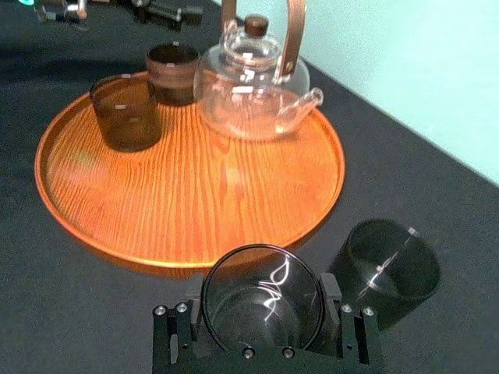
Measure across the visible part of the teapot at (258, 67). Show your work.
Physical size ~ 13.3 cm
Edge pixels: (258, 15), (258, 139)
Size in the image = 139 - 15 = 124 px
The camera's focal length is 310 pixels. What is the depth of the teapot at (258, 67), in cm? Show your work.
Depth = focal length * physical size / size in the image = 310 * 13.3 / 124 = 33.2 cm
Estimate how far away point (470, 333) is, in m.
0.236
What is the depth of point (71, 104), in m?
0.372
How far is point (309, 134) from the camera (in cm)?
39.5
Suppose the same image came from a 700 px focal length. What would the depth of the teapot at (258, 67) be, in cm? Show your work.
Depth = focal length * physical size / size in the image = 700 * 13.3 / 124 = 75.1 cm
